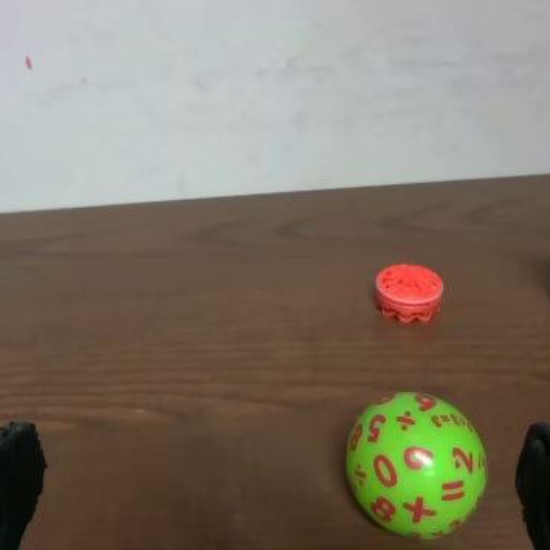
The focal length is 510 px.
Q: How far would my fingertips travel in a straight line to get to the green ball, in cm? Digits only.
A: 14.2
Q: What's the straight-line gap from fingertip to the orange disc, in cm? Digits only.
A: 31.6
